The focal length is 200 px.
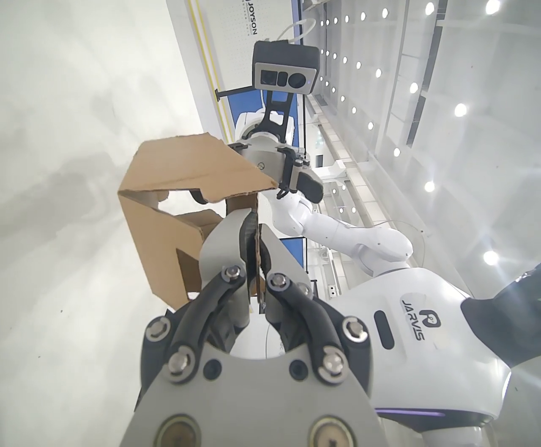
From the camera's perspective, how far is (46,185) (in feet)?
0.617

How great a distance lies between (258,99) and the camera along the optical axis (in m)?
2.707

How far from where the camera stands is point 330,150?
6518 millimetres

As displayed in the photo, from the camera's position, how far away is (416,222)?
440.5 cm

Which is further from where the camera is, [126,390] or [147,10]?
[147,10]

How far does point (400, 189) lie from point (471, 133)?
1892 mm

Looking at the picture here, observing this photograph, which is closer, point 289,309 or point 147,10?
point 289,309

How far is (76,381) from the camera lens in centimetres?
19.5

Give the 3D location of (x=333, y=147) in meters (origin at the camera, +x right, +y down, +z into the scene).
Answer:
(2.415, -2.590, 6.447)

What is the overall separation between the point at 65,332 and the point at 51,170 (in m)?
0.167

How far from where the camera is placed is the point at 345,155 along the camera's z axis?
6.347 m

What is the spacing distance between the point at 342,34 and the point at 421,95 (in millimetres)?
3347

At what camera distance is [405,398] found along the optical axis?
1.011 feet

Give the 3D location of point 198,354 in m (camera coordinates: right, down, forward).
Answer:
(-0.018, 0.039, 0.061)

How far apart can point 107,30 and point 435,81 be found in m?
5.280

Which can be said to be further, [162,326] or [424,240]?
[424,240]

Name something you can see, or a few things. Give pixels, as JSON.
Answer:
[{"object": "carton", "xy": [168, 168]}]

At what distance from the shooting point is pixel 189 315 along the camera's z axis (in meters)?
0.072
